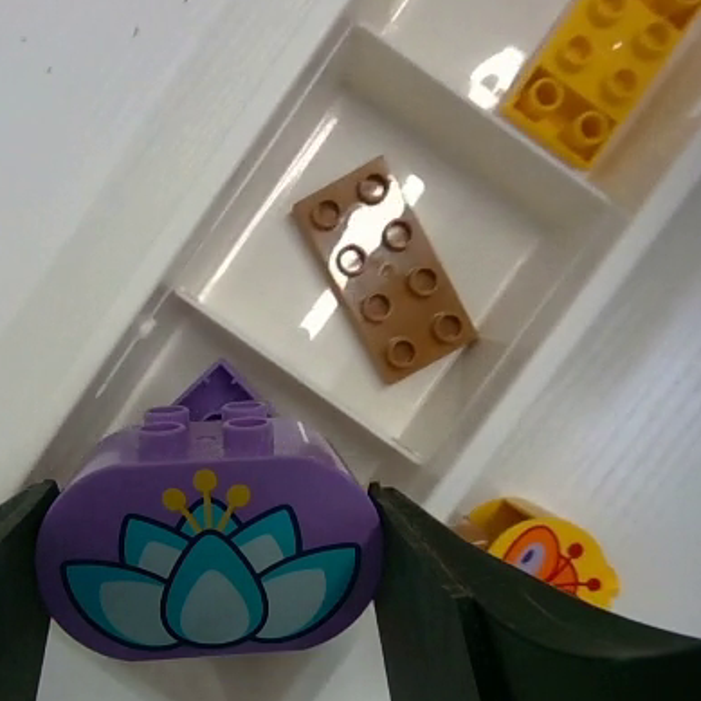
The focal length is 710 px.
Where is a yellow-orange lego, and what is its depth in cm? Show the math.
Pixel: (590, 74)
Edges: (563, 19), (650, 82)
Size in the image = sqrt((650 - 563)^2 + (82 - 19)^2) = 107 px
True size: about 3.1 cm
Distance = focal length * true size / size in the image = 710 * 3.1 / 107 = 20.6 cm
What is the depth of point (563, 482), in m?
0.234
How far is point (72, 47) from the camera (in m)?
0.225
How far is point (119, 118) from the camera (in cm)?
22.6
